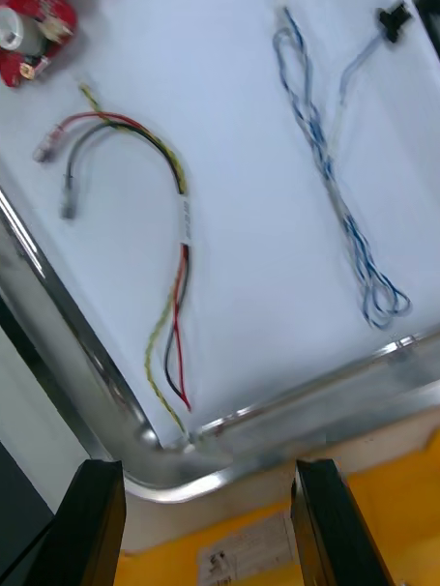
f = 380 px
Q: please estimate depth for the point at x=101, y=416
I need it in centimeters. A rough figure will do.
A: 21
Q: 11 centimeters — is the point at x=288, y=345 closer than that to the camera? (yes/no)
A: No
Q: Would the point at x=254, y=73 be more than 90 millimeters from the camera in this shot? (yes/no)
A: Yes
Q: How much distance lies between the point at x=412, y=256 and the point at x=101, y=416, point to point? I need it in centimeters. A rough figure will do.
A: 18
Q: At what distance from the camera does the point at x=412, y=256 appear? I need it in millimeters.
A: 184
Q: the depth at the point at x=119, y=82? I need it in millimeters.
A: 178
